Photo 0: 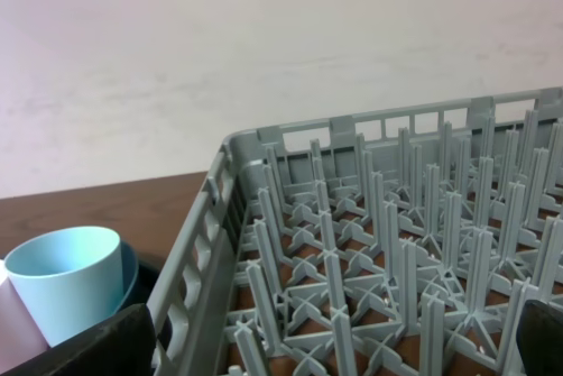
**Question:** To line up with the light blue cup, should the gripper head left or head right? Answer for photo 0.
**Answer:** Left

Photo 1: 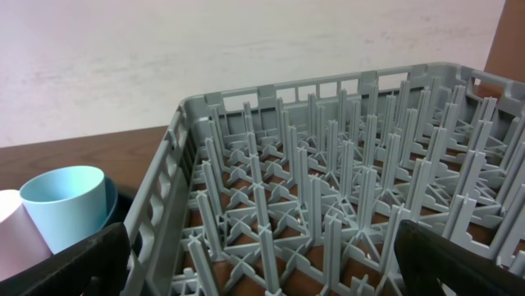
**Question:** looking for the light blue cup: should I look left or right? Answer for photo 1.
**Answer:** Left

